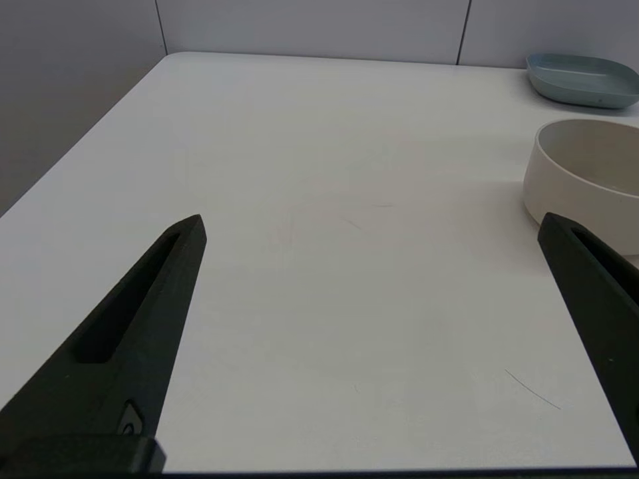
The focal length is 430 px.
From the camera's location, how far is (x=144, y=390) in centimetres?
7.9

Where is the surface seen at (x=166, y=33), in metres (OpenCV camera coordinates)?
(-0.205, -0.277, 0.591)

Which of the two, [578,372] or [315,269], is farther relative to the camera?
[315,269]

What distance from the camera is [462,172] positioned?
0.373 meters

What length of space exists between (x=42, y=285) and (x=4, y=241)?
2.40 inches

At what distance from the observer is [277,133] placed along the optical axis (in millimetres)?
428

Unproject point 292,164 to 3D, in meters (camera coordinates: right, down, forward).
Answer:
(-0.023, -0.066, 0.381)

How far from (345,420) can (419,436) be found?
1.38 inches

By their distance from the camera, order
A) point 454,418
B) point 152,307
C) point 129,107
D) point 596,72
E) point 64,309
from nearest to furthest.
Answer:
point 152,307, point 454,418, point 64,309, point 129,107, point 596,72

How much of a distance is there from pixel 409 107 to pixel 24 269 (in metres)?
0.384

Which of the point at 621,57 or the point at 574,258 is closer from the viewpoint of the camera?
the point at 574,258

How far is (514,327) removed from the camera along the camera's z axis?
0.244m

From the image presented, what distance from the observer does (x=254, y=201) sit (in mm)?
340

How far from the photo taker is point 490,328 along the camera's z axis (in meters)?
0.244

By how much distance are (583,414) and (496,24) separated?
0.518 m

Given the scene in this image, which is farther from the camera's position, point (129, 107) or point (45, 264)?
point (129, 107)

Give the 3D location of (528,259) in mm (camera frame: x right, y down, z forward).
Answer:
(145, 14, 289)

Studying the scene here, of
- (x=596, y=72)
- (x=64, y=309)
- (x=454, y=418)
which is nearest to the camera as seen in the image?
(x=454, y=418)

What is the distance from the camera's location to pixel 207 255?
0.293 m

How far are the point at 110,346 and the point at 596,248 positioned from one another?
10.8 centimetres

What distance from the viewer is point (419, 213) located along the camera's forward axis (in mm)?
328

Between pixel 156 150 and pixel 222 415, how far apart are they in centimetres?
27.4

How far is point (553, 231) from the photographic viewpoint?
0.364ft
